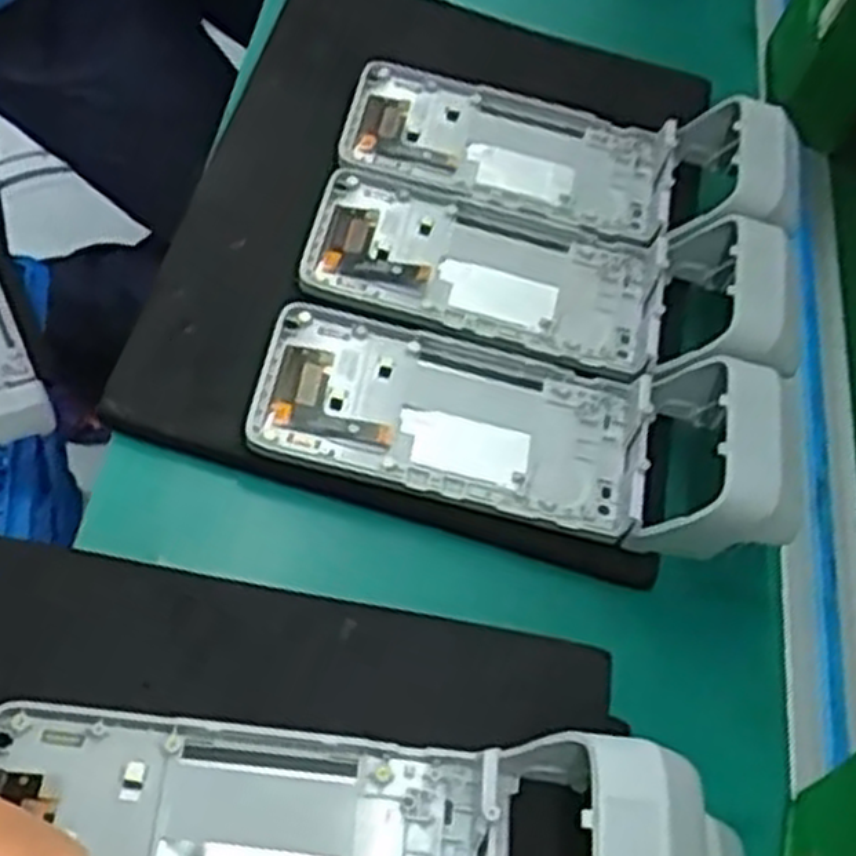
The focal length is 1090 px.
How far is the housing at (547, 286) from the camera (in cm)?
49.3
